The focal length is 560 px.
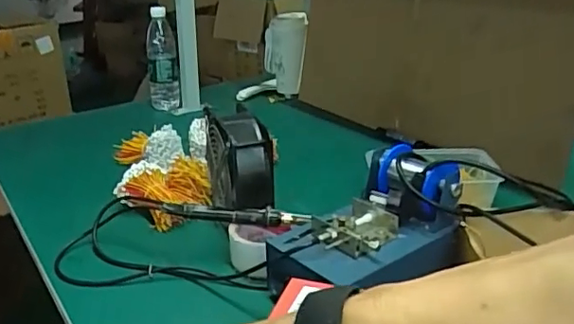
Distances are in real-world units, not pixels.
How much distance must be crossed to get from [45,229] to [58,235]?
0.121 ft

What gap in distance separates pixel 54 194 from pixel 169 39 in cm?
42.1

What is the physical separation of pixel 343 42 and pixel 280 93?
191 mm

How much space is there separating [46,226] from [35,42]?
1276mm

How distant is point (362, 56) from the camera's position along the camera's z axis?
131.8 cm

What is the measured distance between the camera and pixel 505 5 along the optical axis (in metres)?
0.979

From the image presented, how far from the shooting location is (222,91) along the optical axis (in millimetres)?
1410

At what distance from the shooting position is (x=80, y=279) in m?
0.652

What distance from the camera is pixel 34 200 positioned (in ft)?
3.443

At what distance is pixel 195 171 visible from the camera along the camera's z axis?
862 millimetres

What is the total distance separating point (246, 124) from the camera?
721 mm

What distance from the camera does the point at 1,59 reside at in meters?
1.987

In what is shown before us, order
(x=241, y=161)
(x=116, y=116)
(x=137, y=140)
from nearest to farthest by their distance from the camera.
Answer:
(x=241, y=161) < (x=137, y=140) < (x=116, y=116)

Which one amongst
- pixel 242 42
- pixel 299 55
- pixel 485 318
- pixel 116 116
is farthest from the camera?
pixel 242 42

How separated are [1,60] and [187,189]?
1.544 m

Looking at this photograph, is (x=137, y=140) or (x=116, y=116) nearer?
(x=137, y=140)

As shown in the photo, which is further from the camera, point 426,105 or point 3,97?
point 3,97

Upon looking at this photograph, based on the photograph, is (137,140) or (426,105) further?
(426,105)

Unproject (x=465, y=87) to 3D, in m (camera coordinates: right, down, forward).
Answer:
(0.379, -0.160, 1.234)

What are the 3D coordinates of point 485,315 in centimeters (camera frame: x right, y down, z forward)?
(6.8, 5.3, 20.2)

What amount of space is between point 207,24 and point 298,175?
1607 mm

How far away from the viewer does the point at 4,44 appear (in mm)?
1977

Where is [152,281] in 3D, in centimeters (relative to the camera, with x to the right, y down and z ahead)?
(-15.9, 14.2, 65.0)
